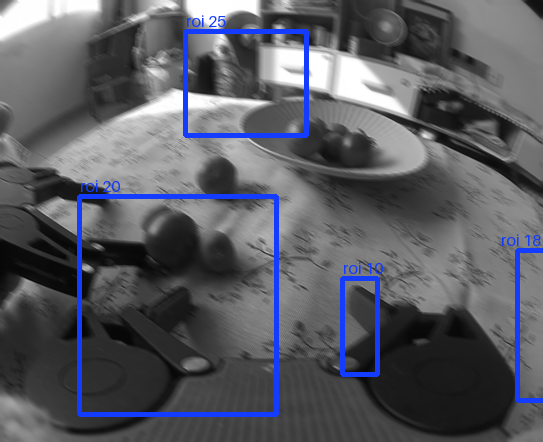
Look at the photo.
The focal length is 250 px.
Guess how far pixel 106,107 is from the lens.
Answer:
around 64.3 inches
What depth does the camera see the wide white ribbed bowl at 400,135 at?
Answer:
around 10.3 inches
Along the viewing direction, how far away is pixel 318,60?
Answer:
around 35.5 inches
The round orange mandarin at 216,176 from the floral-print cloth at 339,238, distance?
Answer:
around 4.4 inches
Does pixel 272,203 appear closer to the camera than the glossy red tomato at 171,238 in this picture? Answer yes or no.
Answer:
no
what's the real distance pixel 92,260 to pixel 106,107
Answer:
around 88.7 inches
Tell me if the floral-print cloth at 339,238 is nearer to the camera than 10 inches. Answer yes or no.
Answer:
yes
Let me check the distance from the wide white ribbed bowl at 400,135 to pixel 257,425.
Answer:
around 12.5 inches
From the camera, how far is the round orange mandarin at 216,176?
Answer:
around 8.1 inches
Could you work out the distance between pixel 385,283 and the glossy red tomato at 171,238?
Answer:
around 5.6 inches
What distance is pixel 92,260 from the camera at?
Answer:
around 4.7 inches
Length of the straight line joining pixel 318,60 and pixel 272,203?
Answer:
around 40.1 inches
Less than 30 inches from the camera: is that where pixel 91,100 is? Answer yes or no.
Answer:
no
